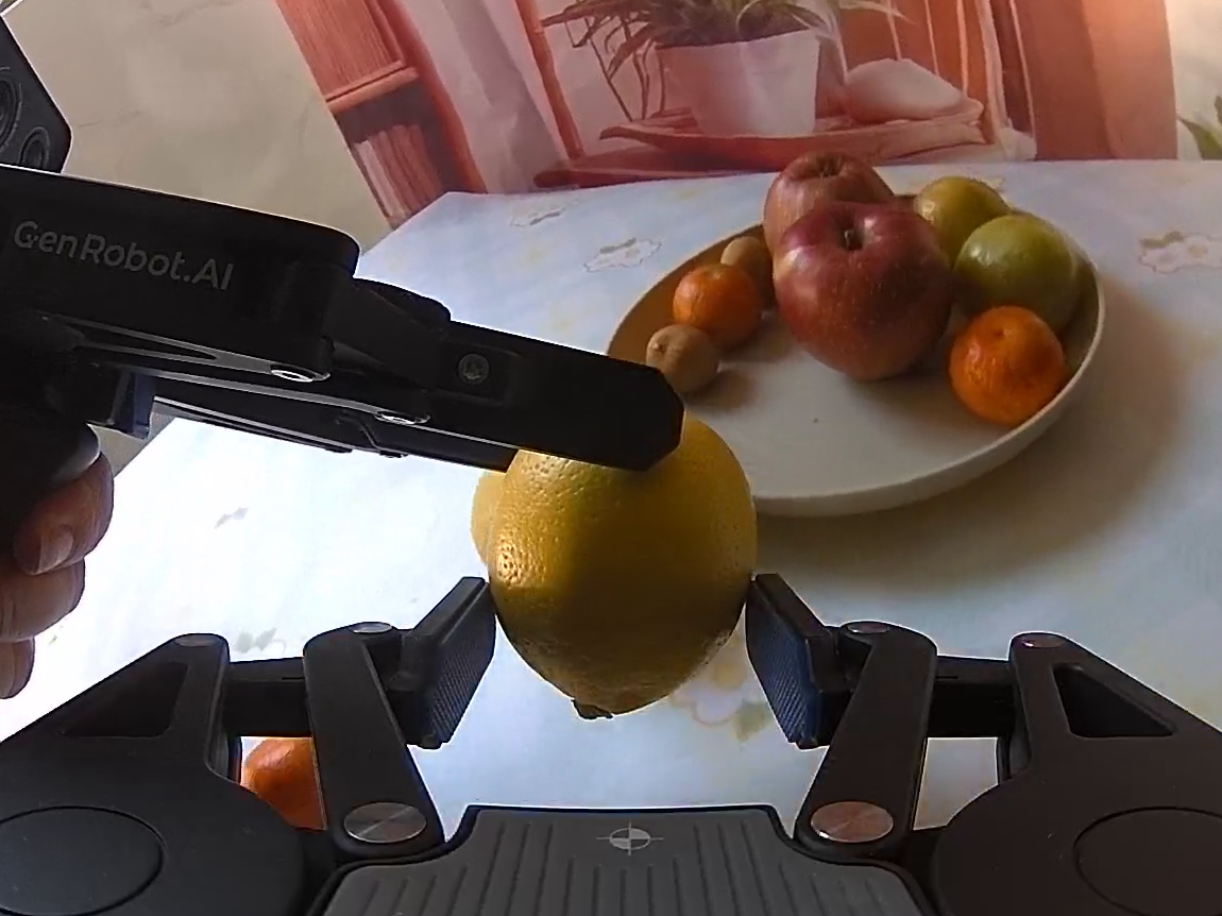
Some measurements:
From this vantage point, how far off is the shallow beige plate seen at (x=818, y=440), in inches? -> 10.7 in or so.
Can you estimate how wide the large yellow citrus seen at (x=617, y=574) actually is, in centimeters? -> Roughly 4.5 cm.
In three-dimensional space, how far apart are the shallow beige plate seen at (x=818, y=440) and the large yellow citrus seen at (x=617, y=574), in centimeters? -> roughly 16.4 cm
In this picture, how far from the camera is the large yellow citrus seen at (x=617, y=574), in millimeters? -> That's 123 mm.
